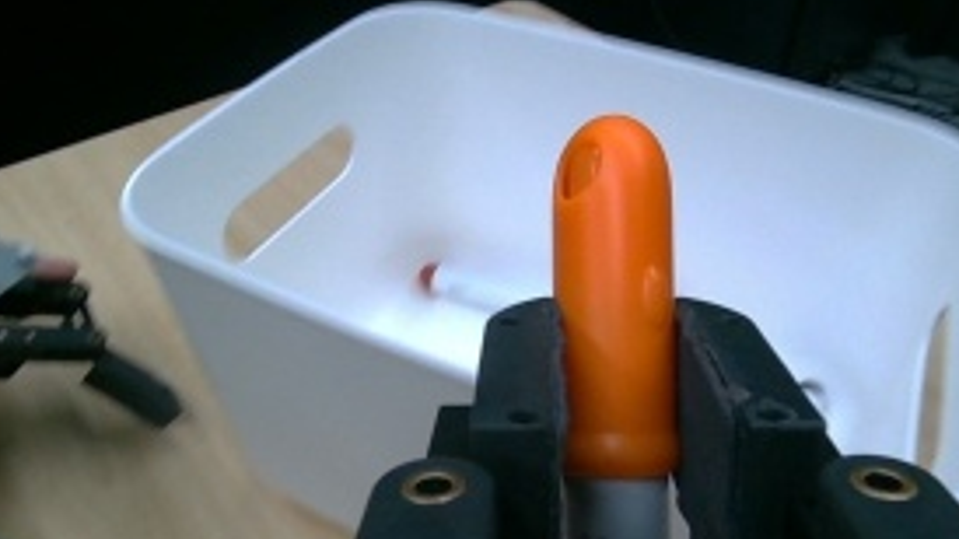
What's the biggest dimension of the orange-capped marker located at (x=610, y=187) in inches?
I'd put the orange-capped marker located at (x=610, y=187) at 2.0 inches.
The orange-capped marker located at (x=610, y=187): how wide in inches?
Somewhere near 0.6 inches.
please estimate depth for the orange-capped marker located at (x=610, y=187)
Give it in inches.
That's 4.0 inches.
